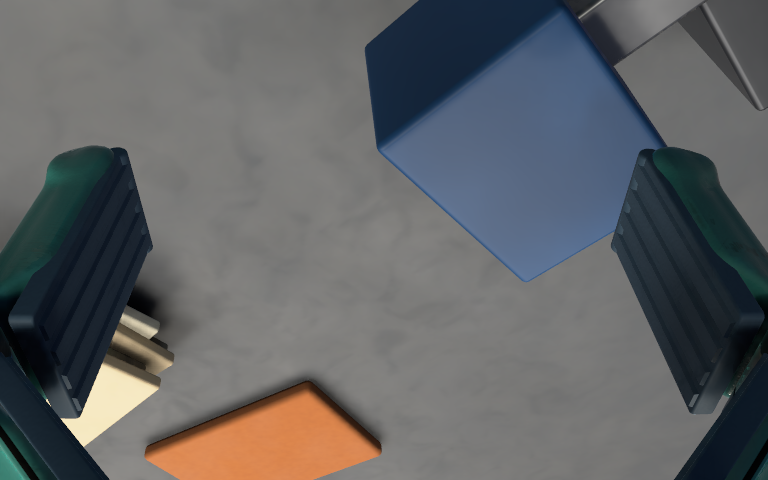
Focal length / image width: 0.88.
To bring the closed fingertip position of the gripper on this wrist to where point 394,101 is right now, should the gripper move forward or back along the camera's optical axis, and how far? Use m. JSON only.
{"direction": "forward", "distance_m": 0.038}

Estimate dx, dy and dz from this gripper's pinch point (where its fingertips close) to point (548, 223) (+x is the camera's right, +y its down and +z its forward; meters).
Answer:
(0.046, 0.004, 0.053)

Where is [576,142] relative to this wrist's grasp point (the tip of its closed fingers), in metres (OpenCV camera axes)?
(0.048, -0.016, 0.034)

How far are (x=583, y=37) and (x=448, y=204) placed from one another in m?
0.054

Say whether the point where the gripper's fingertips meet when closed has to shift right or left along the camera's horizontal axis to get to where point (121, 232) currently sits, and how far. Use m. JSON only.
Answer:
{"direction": "left", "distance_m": 0.048}

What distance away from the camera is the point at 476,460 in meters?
0.537

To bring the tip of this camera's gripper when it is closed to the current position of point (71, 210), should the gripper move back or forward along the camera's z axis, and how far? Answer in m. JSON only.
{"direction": "back", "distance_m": 0.025}

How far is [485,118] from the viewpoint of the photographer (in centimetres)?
16.4

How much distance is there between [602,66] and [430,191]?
0.052 m

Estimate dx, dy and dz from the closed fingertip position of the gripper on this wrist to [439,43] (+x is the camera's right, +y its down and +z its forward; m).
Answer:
(0.014, -0.042, 0.038)

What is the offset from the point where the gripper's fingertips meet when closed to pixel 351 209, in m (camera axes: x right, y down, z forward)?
(-0.017, -0.007, 0.214)

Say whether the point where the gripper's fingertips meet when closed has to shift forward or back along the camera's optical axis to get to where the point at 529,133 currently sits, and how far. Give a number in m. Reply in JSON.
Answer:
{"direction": "forward", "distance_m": 0.031}

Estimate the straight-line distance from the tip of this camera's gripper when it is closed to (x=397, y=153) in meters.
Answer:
0.035

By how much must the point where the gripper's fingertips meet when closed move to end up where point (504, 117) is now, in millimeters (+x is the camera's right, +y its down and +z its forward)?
(29, -21, 28)

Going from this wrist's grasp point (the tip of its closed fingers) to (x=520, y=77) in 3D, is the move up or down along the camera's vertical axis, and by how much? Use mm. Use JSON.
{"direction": "up", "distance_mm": 29}

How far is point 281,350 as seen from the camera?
42.3 centimetres

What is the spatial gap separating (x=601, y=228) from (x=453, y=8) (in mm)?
73

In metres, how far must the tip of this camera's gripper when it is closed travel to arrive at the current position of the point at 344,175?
0.201

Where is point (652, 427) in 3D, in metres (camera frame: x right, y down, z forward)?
(0.208, 0.145, 0.524)

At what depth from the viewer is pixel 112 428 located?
466mm
